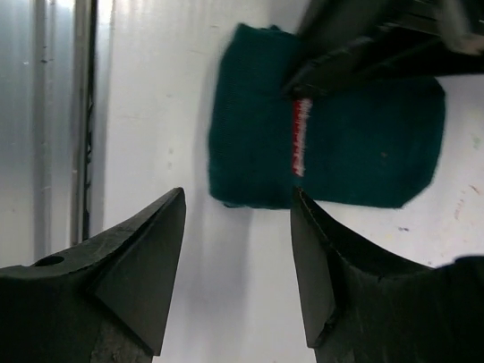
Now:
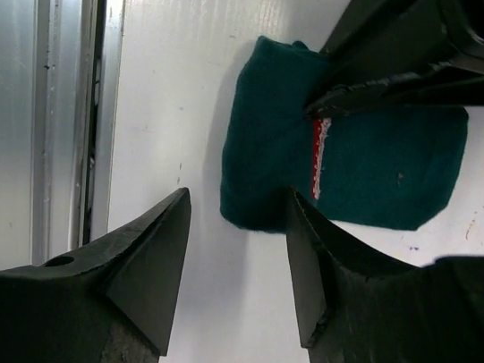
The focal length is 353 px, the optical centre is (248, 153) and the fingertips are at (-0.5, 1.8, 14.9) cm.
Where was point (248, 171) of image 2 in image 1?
[232, 150]
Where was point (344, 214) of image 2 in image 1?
[331, 194]
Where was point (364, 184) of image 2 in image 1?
[347, 163]
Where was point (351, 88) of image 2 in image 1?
[318, 62]
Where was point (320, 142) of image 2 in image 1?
[301, 121]
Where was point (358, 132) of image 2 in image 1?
[338, 112]
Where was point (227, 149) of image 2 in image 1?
[212, 131]
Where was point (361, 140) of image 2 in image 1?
[342, 120]
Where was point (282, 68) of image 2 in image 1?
[258, 50]
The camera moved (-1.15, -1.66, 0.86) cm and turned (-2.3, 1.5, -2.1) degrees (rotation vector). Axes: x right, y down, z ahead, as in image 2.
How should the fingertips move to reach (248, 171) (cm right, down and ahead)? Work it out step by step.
In image 1: (232, 150)
Lens distortion: small
With the camera's turn undone = (232, 150) rotated by (2.3, -1.5, 2.1) degrees = (223, 135)
Disparity in y = 135 - 171 = -36 px
Pixels from centre = 135 - 153 = -18 px
Depth = (focal length * move down - pixels from centre * move ahead) / disparity = (353 * (-1.66) - (-18) * 0.86) / (-36) = (-585.98 - (-15.48)) / (-36) = -570.5 / (-36) = 15.8 cm
Right of the camera = (x - centre x) * depth / focal length = (248 - 248) * 15.8 / 353 = 0.0 cm
Down from the camera = (y - centre y) * depth / focal length = (171 - 153) * 15.8 / 353 = 0.8 cm
From the fingertips = (right, down, depth) - fingertips = (0.0, 0.8, 15.8) - (-0.5, 1.8, 14.9) = (0.5, -1.0, 0.9) cm
Between the fingers? maybe
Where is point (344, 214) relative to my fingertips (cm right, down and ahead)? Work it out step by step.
In image 1: (331, 194)
Lens distortion: small
With the camera's turn undone = (331, 194) rotated by (2.3, -1.5, 2.1) degrees = (320, 182)
Disparity in y = 182 - 214 = -32 px
Pixels from centre = 182 - 153 = 29 px
Depth = (focal length * move down - pixels from centre * move ahead) / disparity = (353 * (-1.66) - 29 * 0.86) / (-32) = (-585.98 - 24.94) / (-32) = -610.92 / (-32) = 19.1 cm
Right of the camera = (x - centre x) * depth / focal length = (344 - 248) * 19.1 / 353 = 5.2 cm
Down from the camera = (y - centre y) * depth / focal length = (214 - 153) * 19.1 / 353 = 3.3 cm
From the fingertips = (right, down, depth) - fingertips = (5.2, 3.3, 19.1) - (-0.5, 1.8, 14.9) = (5.7, 1.5, 4.2) cm
Between the fingers? no
